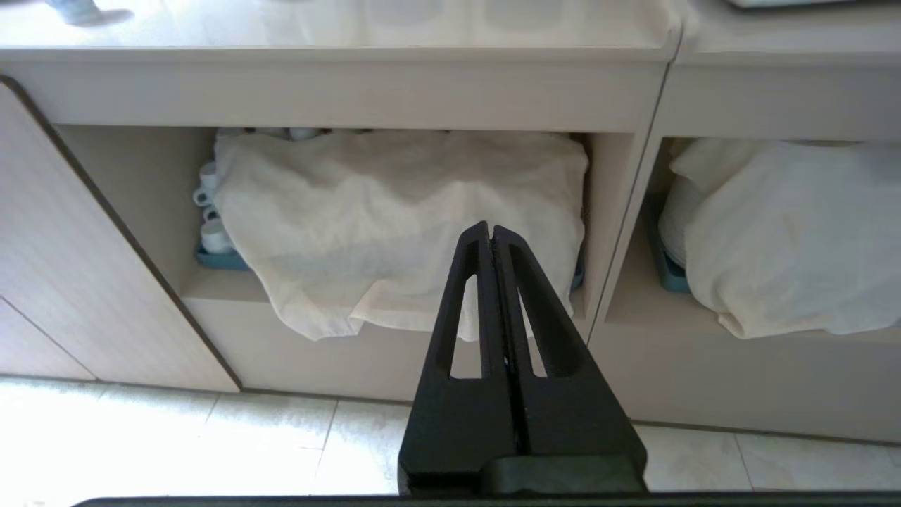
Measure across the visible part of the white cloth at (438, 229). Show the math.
True size ≈ 66.4 cm
Endpoints: (232, 239), (581, 223)
Size in the image = √((581 - 232)² + (239 - 223)²) = 349 px
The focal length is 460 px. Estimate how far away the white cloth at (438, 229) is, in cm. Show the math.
Distance = focal length × true size / size in the image = 460 × 66.4 / 349 = 87.5 cm
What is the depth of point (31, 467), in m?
1.101
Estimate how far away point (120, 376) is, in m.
1.183
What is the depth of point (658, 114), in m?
0.546
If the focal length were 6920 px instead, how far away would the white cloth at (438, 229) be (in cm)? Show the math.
Distance = focal length × true size / size in the image = 6920 × 66.4 / 349 = 1316.6 cm
